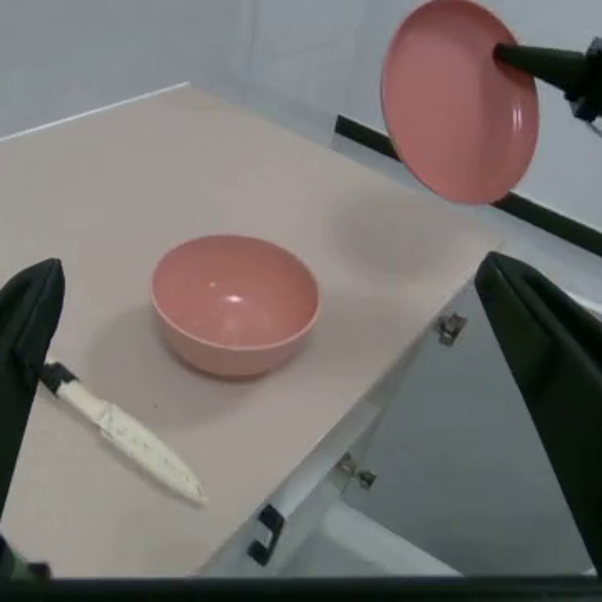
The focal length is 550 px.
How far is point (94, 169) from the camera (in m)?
0.73
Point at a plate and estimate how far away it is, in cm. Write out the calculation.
Location: (459, 101)
Endpoints: (382, 102), (537, 102)
Size in the image = 537 - 382 = 155 px
Real size ≈ 14.7 cm
Depth = focal length × real size / size in the image = 550 × 14.7 / 155 = 52.2 cm
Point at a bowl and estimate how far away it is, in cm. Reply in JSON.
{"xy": [234, 305], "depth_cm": 53.2}
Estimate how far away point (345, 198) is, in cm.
74.4
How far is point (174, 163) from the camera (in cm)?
76.6
